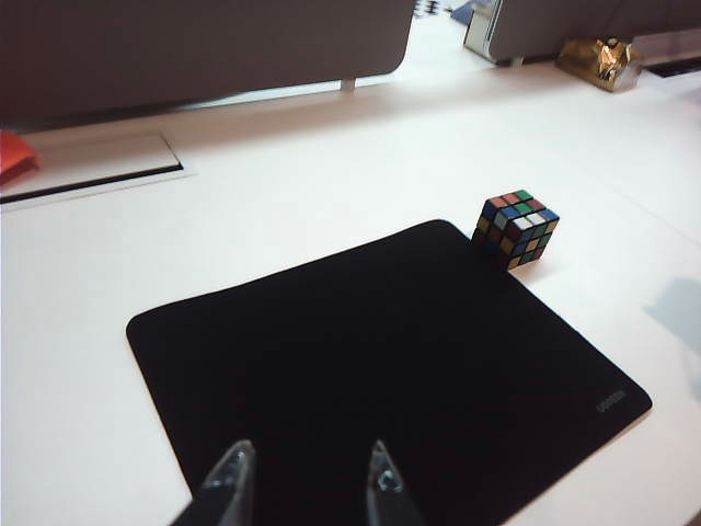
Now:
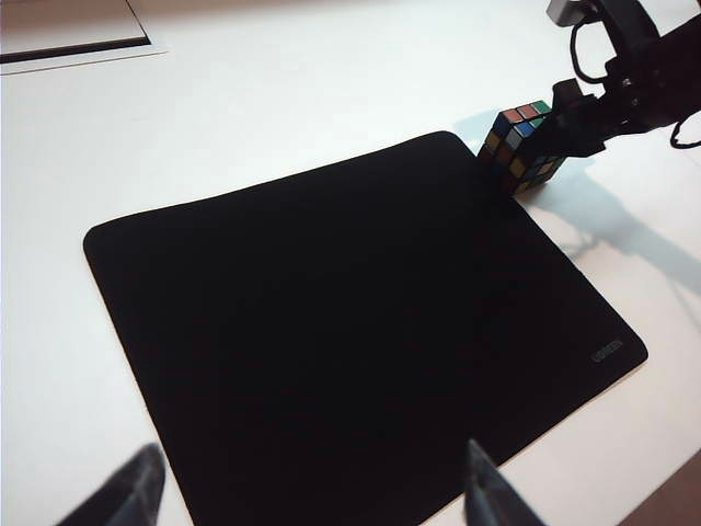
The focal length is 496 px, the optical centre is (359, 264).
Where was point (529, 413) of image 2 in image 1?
[541, 463]
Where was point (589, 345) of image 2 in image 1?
[593, 398]
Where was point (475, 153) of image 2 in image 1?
[469, 237]
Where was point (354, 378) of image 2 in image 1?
[370, 436]
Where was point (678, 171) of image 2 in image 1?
[660, 238]
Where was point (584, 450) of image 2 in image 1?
[599, 497]
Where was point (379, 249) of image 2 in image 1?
[387, 320]
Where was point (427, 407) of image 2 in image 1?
[441, 460]
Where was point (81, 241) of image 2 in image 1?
[124, 328]
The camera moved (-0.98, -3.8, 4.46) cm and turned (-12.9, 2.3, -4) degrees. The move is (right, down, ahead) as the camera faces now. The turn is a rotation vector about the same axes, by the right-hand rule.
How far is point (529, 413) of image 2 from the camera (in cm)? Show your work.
In image 1: (541, 463)
Lens distortion: small
Without the rotation = (541, 463) rotated by (12.9, -2.3, 4) degrees = (499, 351)
Parallax in y = 351 - 413 = -62 px
Pixels from centre = 351 - 264 = 87 px
Depth = (focal length * move down - pixels from centre * move ahead) / parallax = (496 * (-3.8) - 87 * 4.46) / (-62) = (-1884.8 - 388.02) / (-62) = -2272.82 / (-62) = 36.7 cm
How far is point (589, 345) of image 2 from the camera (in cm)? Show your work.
In image 1: (593, 398)
Lens distortion: small
Without the rotation = (593, 398) rotated by (12.9, -2.3, 4) degrees = (555, 296)
Parallax in y = 296 - 345 = -49 px
Pixels from centre = 296 - 264 = 32 px
Depth = (focal length * move down - pixels from centre * move ahead) / parallax = (496 * (-3.8) - 32 * 4.46) / (-49) = (-1884.8 - 142.72) / (-49) = -2027.52 / (-49) = 41.4 cm
